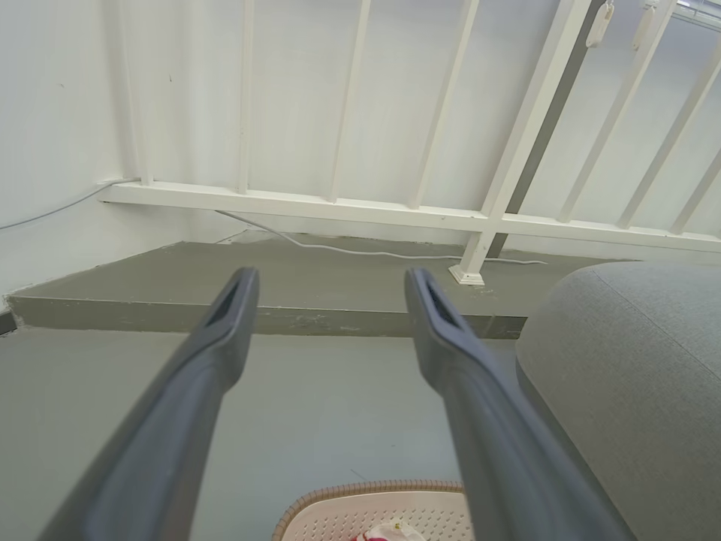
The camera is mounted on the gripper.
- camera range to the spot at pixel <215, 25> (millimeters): 697
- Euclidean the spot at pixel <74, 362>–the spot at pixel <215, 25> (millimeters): 718
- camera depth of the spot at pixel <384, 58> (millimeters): 811
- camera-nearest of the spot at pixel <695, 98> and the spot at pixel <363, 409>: spot at pixel <363, 409>
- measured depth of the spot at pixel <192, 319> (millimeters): 706
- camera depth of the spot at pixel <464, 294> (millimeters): 923
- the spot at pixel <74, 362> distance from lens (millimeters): 606
